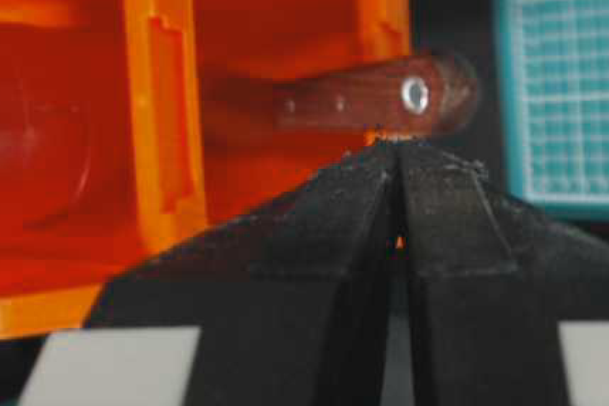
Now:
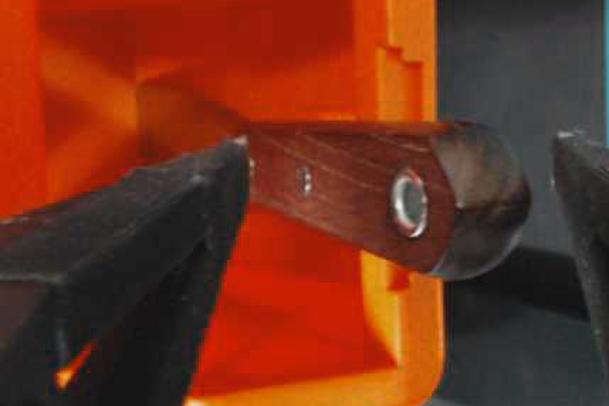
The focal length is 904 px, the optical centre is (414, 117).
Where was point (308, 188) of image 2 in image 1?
[340, 106]
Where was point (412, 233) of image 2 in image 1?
[417, 112]
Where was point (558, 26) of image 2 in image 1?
[465, 32]
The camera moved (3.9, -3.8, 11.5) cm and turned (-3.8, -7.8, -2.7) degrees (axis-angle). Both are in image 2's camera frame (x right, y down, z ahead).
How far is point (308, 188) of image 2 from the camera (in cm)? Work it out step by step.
In image 1: (340, 106)
Lens distortion: small
With the camera's turn undone = (340, 106) rotated by (3.8, 7.8, 2.7) degrees = (465, 45)
Parallax in x = 465 − 308 = 157 px
Pixels from centre = 465 − 414 = 51 px
Depth = (focal length × move right − pixels from centre × move ahead) ÷ parallax = (904 × 3.9 − 51 × 11.5) ÷ 157 = (3525.6 − 586.5) ÷ 157 = 2939.1 ÷ 157 = 18.7 cm
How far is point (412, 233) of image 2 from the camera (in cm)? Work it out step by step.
In image 1: (417, 112)
Lens distortion: small
With the camera's turn undone = (417, 112) rotated by (3.8, 7.8, 2.7) degrees = (543, 55)
Parallax in y = 55 − 233 = -178 px
Pixels from centre = 55 − 117 = -62 px
Depth = (focal length × move down − pixels from centre × move ahead) ÷ parallax = (904 × (-3.8) − (-62) × 11.5) ÷ (-178) = (-3435.2 − (-713)) ÷ (-178) = -2722.2 ÷ (-178) = 15.3 cm
